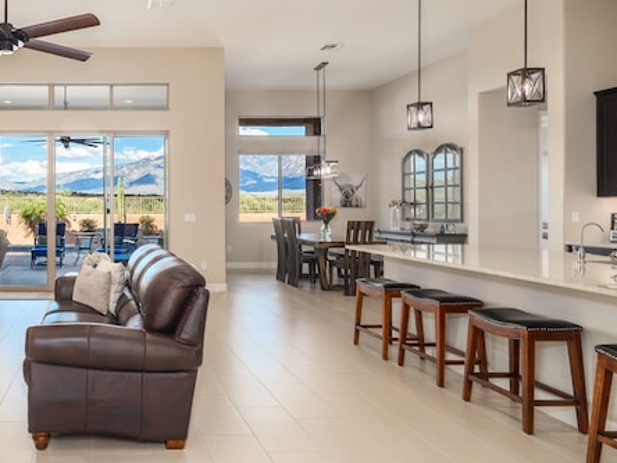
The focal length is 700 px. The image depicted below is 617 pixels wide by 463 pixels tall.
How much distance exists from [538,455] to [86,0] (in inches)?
262

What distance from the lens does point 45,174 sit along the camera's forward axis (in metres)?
9.90

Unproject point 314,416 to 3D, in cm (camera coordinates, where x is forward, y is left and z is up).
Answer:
(405, -4, -107)

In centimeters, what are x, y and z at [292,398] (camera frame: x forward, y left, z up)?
(444, 10, -105)

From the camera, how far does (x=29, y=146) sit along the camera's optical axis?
993 centimetres

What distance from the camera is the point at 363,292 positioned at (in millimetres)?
6019

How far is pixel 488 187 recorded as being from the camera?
8.48 m

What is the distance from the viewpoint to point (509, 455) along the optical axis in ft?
11.1

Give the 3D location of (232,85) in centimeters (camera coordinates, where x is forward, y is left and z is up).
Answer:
(1329, 143, 275)

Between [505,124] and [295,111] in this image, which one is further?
[295,111]

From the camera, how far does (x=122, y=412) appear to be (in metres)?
3.50

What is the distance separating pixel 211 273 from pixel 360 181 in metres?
4.83

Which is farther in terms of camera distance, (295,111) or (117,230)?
(295,111)

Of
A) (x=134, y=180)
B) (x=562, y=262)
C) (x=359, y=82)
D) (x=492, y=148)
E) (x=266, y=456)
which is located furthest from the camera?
(x=359, y=82)

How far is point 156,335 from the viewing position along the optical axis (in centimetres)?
354

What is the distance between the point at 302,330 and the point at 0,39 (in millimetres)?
3688

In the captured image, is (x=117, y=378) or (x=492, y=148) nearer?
(x=117, y=378)

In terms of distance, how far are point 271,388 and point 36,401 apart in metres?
1.66

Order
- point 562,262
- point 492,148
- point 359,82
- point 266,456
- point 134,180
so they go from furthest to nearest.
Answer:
point 359,82 → point 134,180 → point 492,148 → point 562,262 → point 266,456

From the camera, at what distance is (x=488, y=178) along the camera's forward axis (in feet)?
27.8

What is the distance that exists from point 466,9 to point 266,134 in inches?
258

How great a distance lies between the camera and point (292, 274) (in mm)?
11058

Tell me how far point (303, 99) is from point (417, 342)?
903 cm
